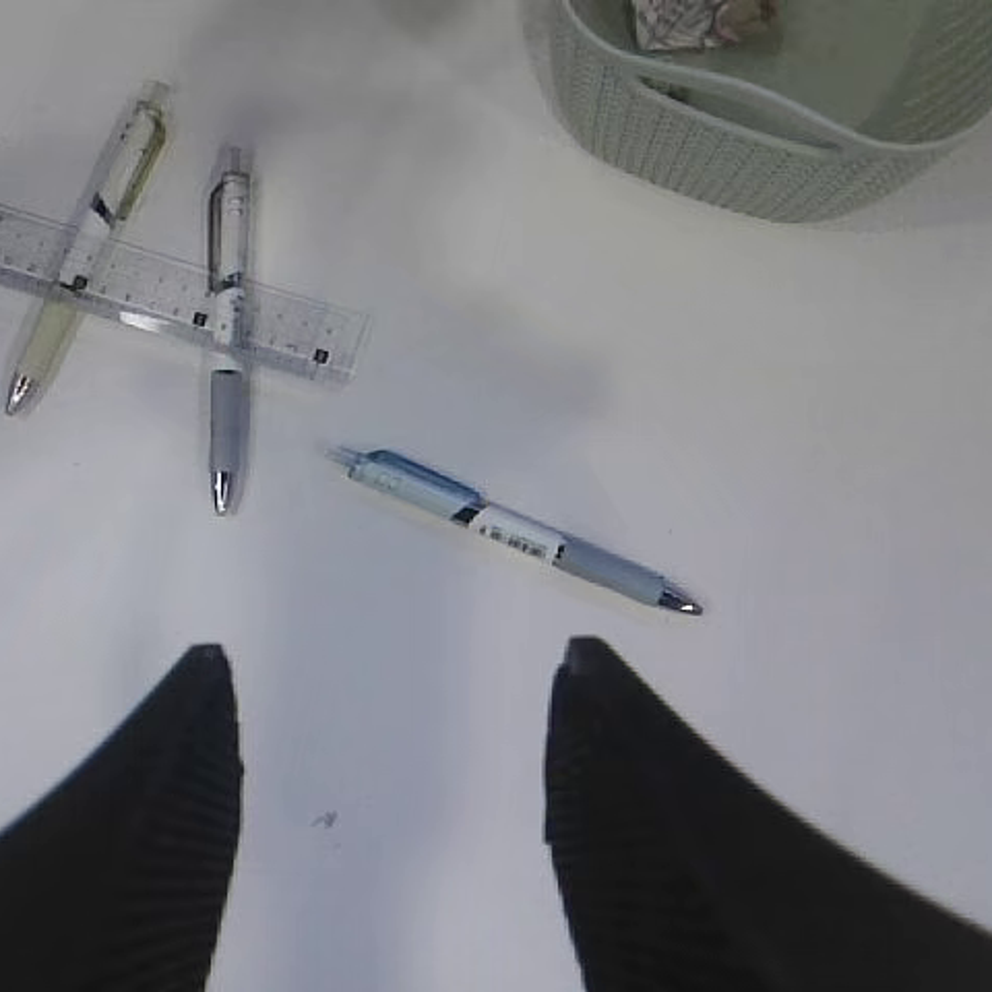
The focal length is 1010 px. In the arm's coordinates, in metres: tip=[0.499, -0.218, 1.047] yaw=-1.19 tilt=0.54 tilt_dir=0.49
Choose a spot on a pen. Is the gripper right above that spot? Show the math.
Pen: at (406, 480)
Going straight down, the gripper lands at: (417, 597)
Gap right in the picture ≈ -0.004 m
Gap up in the picture ≈ 0.044 m
Picture right, in the arm's axes = (cos(yaw), sin(yaw)) = (cos(-1.19), sin(-1.19)) = (0.372, -0.928)
Picture up, in the arm's axes = (-sin(yaw), cos(yaw)) = (0.928, 0.372)
Move = gap right × picture right + gap up × picture up = -0.004 × (0.372, -0.928) + 0.044 × (0.928, 0.372) = (0.039, 0.020) m
Goal = tip + move = (0.499, -0.218) + (0.039, 0.020) = (0.538, -0.198) m
Length of the move = √(0.039² + 0.020²) = 0.044 m
Lined up (within 0.02 m)? 0.044 ≥ 0.02, so no
